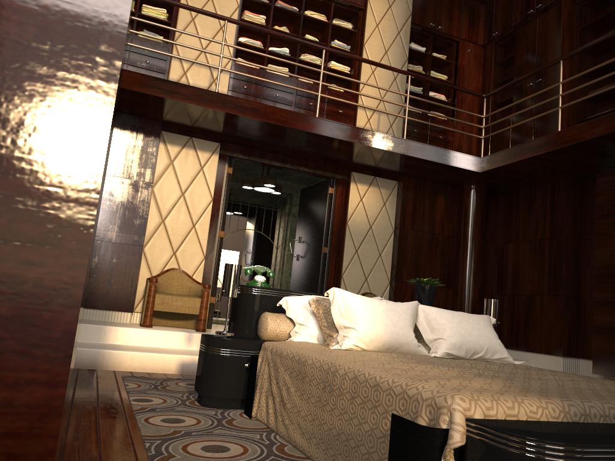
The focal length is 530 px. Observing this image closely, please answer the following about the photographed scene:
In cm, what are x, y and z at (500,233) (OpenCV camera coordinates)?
(232, 4, 640)

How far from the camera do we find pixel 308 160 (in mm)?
5906

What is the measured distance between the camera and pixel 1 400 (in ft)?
1.84

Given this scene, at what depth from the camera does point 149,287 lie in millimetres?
4555

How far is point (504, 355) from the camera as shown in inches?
109

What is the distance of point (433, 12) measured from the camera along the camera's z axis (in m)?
6.67

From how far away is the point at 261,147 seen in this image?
18.4 ft

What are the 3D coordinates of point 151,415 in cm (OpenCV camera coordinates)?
(-71, 84, 243)

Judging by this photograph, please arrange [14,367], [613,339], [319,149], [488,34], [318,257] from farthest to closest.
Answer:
[488,34] → [318,257] → [319,149] → [613,339] → [14,367]

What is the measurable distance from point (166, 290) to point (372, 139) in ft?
8.02

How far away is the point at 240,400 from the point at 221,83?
3660mm

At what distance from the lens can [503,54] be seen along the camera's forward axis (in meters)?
6.82

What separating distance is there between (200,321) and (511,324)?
3.51 metres

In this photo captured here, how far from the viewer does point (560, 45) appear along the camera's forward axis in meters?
5.71

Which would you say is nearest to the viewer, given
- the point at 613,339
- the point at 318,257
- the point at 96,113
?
the point at 96,113

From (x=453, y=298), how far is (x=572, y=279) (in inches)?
47.9

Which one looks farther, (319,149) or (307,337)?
(319,149)

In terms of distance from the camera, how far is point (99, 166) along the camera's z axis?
2.04 ft

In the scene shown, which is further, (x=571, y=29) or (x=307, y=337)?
(x=571, y=29)

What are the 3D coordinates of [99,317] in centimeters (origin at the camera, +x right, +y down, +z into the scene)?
(-186, 78, 476)

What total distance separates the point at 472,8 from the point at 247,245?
4322mm

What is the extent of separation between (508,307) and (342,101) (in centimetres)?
304

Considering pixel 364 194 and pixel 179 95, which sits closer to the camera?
pixel 179 95
